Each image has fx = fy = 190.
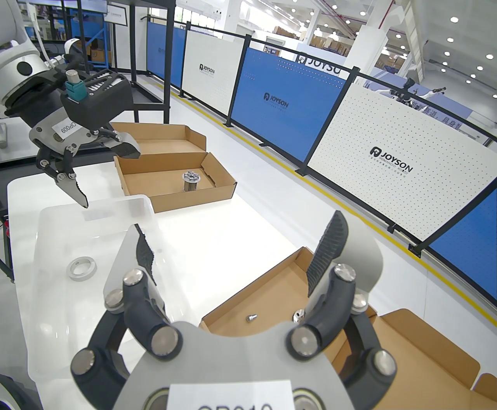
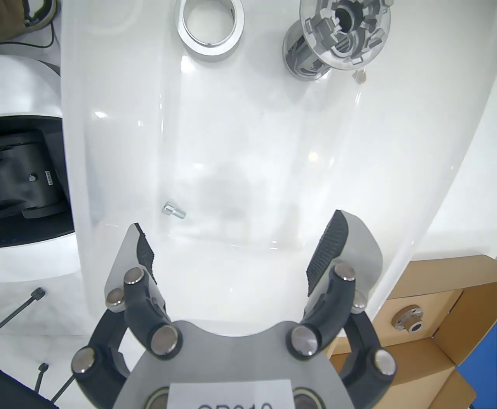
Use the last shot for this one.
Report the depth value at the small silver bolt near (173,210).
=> About 0.189 m
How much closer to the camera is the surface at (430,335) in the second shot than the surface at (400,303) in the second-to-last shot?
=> 0.724 m
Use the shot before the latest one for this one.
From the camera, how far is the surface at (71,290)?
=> About 0.315 m
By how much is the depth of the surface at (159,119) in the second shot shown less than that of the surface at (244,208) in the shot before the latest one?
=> 0.430 m
